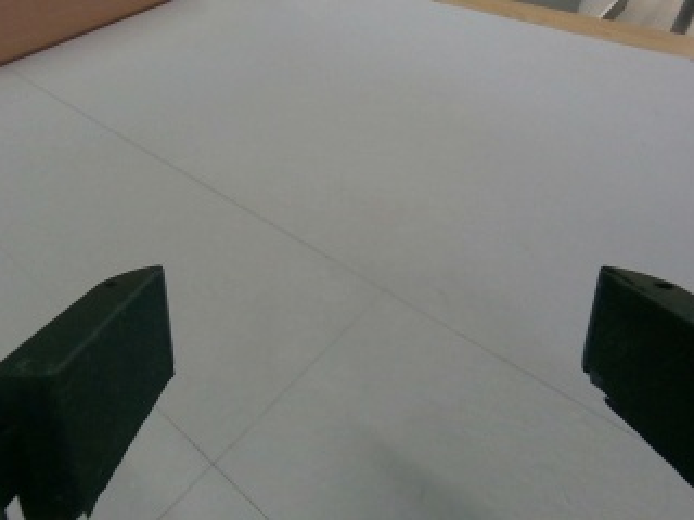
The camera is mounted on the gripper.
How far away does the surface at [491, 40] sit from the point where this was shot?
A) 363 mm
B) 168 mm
A
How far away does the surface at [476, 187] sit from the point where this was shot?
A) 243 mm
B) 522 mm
A
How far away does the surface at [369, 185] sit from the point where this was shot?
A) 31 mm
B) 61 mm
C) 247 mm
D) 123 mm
C
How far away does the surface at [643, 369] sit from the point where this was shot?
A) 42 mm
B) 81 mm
B
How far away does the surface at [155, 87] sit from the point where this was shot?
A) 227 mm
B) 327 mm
B
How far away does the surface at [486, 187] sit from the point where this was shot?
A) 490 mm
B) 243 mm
B
